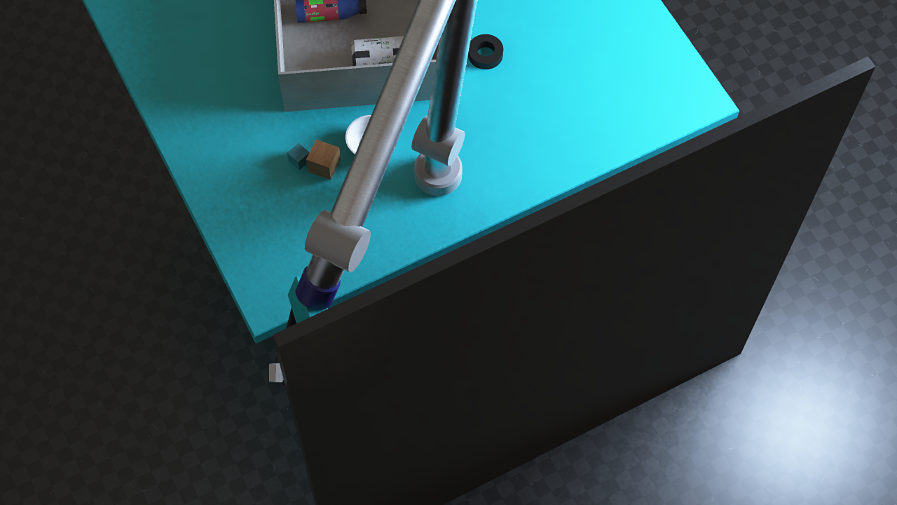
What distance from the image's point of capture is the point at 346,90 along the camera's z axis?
260.5 cm

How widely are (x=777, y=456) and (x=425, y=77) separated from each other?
112.2 cm

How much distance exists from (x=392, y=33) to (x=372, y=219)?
378 millimetres

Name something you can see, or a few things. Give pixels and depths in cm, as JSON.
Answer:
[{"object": "cube", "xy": [323, 159], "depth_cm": 255.7}]

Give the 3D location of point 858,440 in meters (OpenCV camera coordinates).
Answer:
(0.842, 0.385, 3.097)

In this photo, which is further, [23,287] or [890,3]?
[890,3]

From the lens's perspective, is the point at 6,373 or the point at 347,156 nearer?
the point at 347,156

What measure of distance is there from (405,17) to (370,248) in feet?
1.539

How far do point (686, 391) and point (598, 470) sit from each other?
257 millimetres

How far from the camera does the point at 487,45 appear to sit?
8.880ft

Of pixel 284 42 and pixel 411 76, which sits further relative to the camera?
pixel 284 42

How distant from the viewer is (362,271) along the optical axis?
251.2cm

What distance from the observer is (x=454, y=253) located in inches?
81.08

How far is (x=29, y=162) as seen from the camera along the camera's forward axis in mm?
3375

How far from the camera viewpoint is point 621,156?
261.2 centimetres

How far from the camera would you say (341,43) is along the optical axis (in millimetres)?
2709

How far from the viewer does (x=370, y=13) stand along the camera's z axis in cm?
273.9

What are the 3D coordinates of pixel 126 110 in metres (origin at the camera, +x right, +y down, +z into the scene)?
(-0.734, -0.324, 3.437)
